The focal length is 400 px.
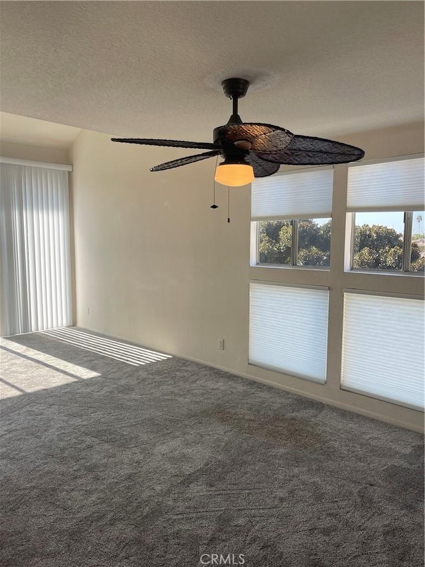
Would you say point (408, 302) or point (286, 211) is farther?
point (286, 211)

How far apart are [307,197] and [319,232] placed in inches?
13.3

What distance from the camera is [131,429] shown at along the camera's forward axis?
3148mm

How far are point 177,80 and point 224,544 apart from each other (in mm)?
2457

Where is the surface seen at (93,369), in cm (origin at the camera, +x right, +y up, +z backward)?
(-135, -98, -456)

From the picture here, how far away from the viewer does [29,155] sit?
6.07m

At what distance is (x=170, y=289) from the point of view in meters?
5.05

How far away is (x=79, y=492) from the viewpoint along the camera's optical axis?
2.35 metres

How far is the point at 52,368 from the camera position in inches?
181

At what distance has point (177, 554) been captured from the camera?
190 cm

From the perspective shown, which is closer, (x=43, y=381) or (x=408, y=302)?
(x=408, y=302)

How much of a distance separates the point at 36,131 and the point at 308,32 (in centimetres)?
524

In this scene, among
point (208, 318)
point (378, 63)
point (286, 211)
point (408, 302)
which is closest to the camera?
point (378, 63)

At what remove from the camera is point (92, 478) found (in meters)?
2.49

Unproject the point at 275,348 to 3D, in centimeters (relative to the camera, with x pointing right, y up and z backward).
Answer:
(64, -66, -408)

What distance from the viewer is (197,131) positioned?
3.42m

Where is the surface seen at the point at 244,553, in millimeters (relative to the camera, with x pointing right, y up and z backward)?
(153, -1279, -1914)

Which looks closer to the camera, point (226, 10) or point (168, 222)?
point (226, 10)

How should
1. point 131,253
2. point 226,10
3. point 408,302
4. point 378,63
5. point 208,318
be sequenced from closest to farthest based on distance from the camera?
1. point 226,10
2. point 378,63
3. point 408,302
4. point 208,318
5. point 131,253

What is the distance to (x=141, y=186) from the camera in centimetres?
530

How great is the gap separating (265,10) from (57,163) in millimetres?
5597

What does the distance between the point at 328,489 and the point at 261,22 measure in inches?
96.8

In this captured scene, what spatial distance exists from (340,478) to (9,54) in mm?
2985
